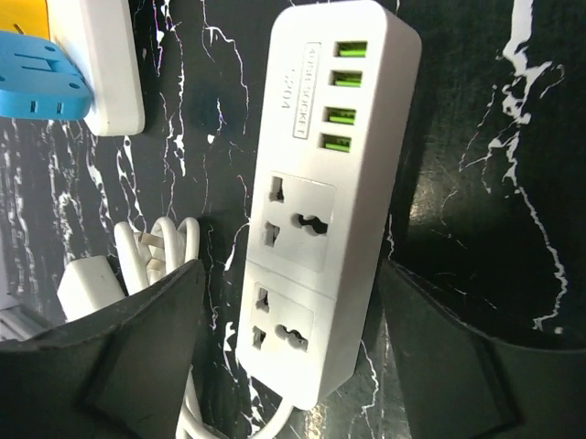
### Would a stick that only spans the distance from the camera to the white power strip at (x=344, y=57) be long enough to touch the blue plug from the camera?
no

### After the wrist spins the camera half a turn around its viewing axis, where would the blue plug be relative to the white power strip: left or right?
right

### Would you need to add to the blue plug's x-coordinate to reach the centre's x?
yes

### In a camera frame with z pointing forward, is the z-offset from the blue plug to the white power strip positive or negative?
negative

